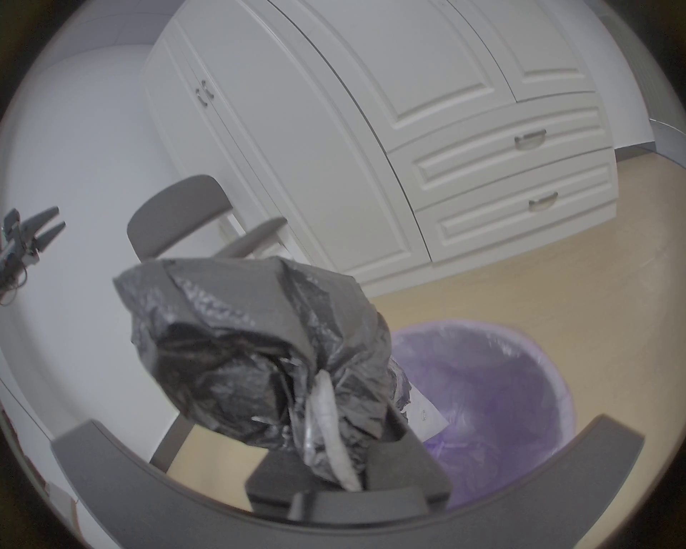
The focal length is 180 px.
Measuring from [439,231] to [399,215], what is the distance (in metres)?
0.131

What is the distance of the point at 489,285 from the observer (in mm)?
462

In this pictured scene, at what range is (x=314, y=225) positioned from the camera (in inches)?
24.60

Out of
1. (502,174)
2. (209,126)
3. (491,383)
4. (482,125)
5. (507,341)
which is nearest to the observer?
(507,341)

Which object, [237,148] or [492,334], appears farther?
[237,148]

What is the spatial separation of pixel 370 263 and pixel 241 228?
0.500 metres

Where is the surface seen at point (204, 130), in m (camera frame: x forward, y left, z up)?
(0.496, 0.538, 0.561)

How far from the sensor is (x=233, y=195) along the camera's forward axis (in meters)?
0.637

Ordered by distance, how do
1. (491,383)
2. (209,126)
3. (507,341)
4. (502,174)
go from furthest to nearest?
(209,126), (502,174), (491,383), (507,341)

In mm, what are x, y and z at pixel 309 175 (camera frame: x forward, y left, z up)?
(526, 103, 305)

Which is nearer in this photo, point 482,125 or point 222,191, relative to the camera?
point 482,125

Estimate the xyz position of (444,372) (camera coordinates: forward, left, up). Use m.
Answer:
(0.212, -0.135, -0.130)

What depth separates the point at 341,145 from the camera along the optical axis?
1.483ft

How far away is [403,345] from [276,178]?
612 mm

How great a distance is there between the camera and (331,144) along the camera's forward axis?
1.496 ft

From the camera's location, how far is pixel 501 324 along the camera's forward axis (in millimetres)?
352

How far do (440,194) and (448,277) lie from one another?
290 mm

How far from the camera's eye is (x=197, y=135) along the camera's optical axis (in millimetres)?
514

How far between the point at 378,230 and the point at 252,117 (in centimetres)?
55.9

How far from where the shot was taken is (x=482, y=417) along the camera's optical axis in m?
0.185

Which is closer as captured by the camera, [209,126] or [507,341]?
[507,341]

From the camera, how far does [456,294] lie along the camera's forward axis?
51.7 cm

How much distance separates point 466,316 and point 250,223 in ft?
2.687
